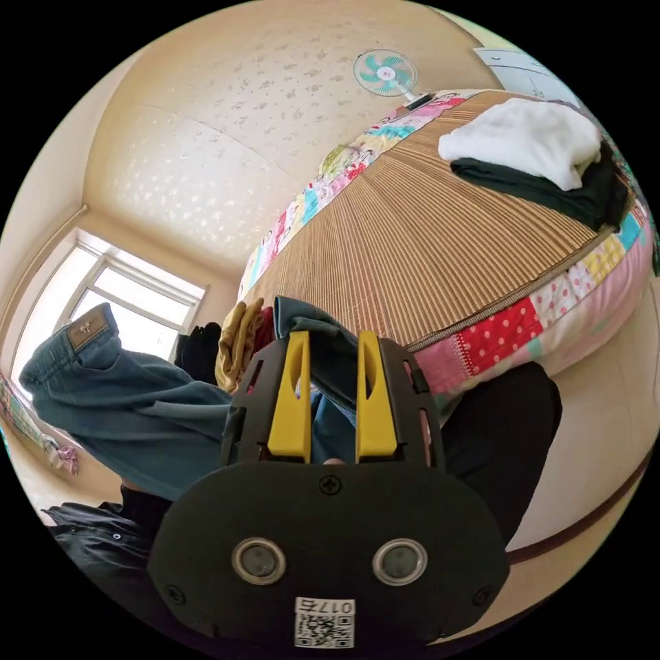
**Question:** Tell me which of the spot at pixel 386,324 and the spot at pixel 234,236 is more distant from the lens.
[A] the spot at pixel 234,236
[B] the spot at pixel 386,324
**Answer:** A

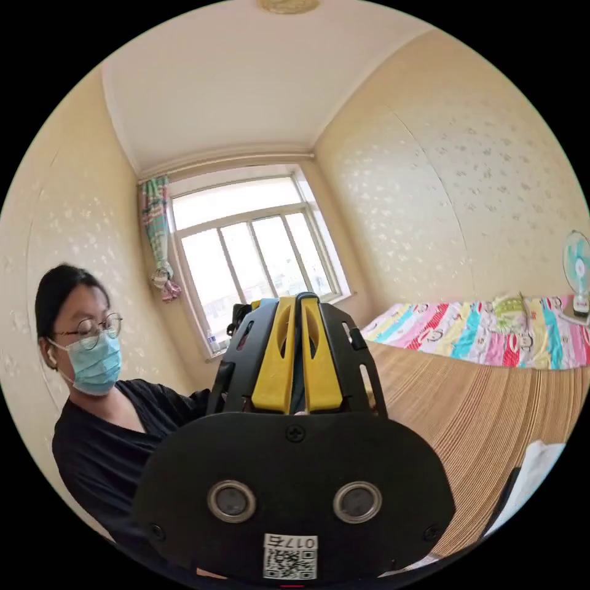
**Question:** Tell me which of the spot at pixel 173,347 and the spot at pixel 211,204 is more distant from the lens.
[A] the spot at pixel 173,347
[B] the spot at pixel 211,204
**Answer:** B

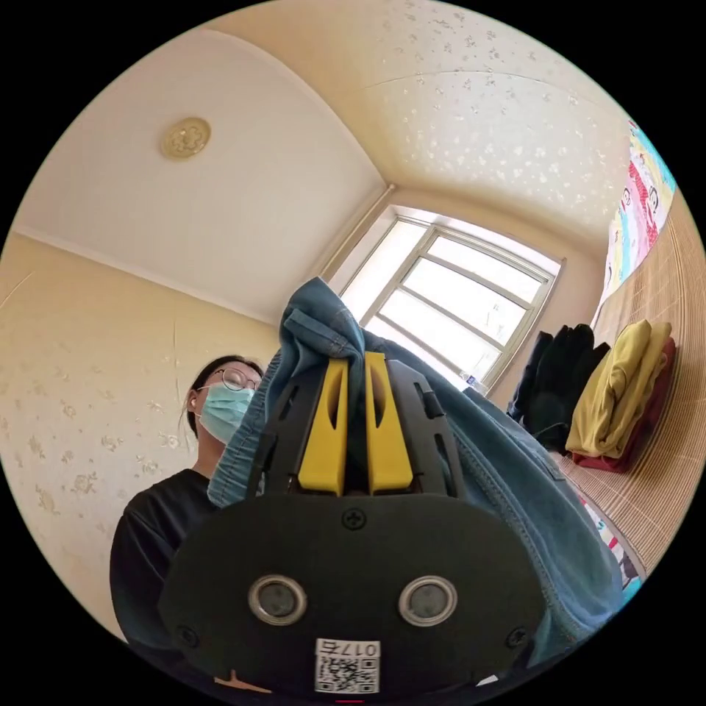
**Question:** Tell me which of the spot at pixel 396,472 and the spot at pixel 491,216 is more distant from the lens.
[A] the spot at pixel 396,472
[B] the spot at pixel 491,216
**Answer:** B

